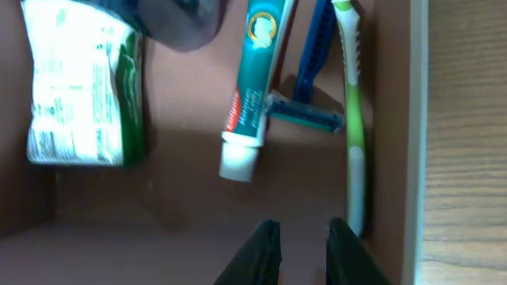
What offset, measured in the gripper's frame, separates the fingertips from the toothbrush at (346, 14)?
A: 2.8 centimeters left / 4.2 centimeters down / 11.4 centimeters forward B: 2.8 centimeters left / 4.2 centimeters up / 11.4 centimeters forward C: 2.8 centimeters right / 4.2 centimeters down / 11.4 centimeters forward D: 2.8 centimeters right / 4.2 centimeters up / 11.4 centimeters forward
D
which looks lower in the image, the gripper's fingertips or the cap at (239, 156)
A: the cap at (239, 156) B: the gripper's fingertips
B
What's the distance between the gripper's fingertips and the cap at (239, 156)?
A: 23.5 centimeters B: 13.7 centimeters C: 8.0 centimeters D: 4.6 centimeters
C
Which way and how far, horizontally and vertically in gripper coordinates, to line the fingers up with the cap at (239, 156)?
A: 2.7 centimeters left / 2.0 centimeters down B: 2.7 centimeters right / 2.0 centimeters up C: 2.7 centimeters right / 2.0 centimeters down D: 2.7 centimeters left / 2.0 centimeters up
A
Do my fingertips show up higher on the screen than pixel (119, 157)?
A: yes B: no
B
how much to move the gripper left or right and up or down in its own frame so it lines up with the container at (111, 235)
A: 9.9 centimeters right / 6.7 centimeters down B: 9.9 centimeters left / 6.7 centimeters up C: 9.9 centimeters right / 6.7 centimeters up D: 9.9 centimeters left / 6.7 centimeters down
D
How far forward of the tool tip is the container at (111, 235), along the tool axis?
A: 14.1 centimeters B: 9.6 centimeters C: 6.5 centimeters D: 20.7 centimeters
C
